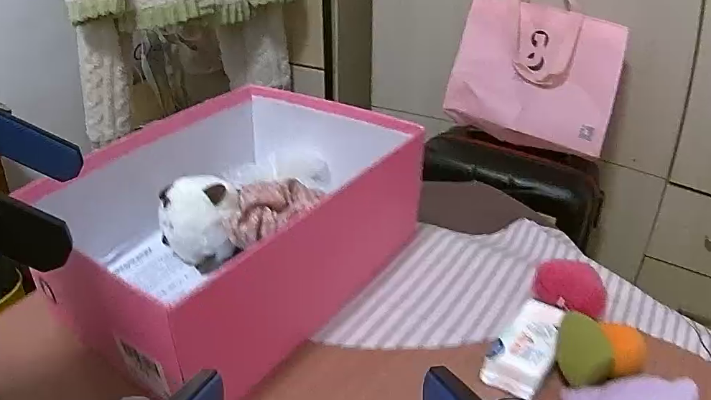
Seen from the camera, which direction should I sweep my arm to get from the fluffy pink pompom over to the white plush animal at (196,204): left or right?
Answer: Left.
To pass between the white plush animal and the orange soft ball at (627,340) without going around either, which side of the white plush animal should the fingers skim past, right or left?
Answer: Right.
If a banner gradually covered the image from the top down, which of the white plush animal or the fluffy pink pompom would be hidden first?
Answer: The white plush animal.
